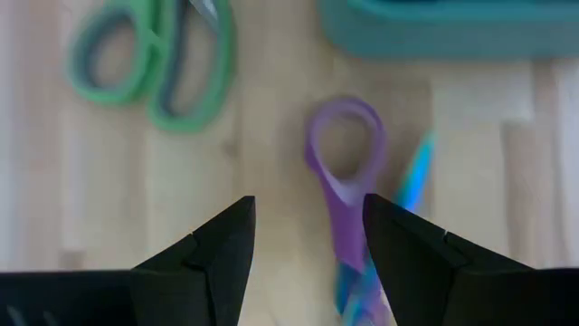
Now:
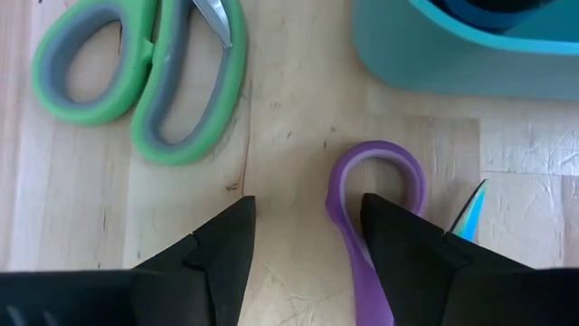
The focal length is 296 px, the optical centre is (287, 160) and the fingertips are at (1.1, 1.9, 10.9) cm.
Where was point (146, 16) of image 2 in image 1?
[149, 13]
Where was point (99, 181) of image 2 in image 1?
[125, 149]
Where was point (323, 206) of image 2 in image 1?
[303, 158]
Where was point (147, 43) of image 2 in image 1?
[152, 34]
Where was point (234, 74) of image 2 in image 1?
[225, 52]
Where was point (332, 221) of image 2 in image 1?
[310, 170]
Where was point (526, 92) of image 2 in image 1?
[455, 54]
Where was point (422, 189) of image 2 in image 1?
[382, 137]
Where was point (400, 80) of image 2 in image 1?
[356, 51]
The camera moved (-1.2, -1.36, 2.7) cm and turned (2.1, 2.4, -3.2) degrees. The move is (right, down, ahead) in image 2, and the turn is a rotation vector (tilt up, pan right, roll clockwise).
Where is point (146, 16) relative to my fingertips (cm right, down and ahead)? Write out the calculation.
In image 1: (149, 13)
Lens distortion: small
Without the rotation = (149, 13) rotated by (-2.1, -2.4, 3.2) degrees = (144, 16)
Shift in x = 144 - 146 = -2 px, too small to triangulate
Depth ~ 10.7 cm
Right of the camera = (x - centre x) * depth / focal length = (146 - 287) * 10.7 / 296 = -5.1 cm
Down from the camera = (y - centre y) * depth / focal length = (16 - 160) * 10.7 / 296 = -5.2 cm
Offset = (right, down, depth) - fingertips = (-5.1, -5.2, 10.7) - (1.1, 1.9, 10.9) = (-6.2, -7.1, -0.2) cm
Between the fingers? no
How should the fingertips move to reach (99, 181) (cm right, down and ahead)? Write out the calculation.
In image 1: (125, 149)
Lens distortion: small
Without the rotation = (125, 149) rotated by (-2.1, -2.4, 3.2) degrees = (109, 150)
Shift in y = 150 - 181 = -31 px
Pixels from centre = 150 - 160 = -10 px
Depth = (focal length * move down - pixels from centre * move ahead) / shift = (296 * (-1.36) - (-10) * 2.7) / (-31) = (-402.56 - (-27)) / (-31) = -375.56 / (-31) = 12.1 cm
Right of the camera = (x - centre x) * depth / focal length = (99 - 287) * 12.1 / 296 = -7.7 cm
Down from the camera = (y - centre y) * depth / focal length = (181 - 160) * 12.1 / 296 = 0.9 cm
Offset = (right, down, depth) - fingertips = (-7.7, 0.9, 12.1) - (1.1, 1.9, 10.9) = (-8.8, -1.0, 1.2) cm
Between the fingers? no
